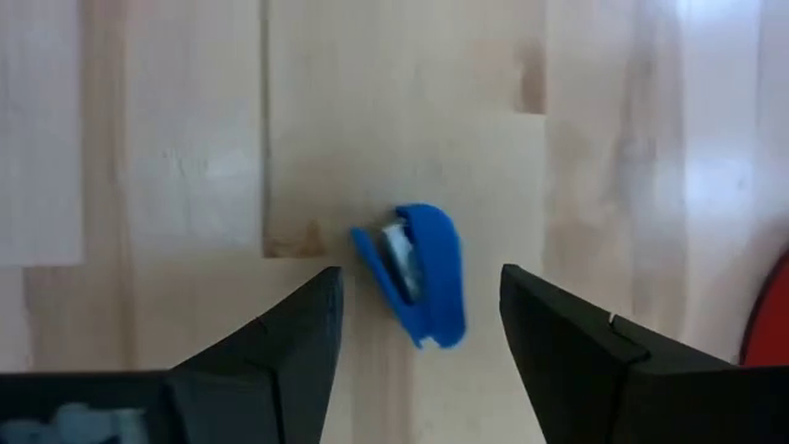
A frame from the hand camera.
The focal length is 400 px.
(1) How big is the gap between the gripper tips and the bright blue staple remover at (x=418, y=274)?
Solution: 0.2 in.
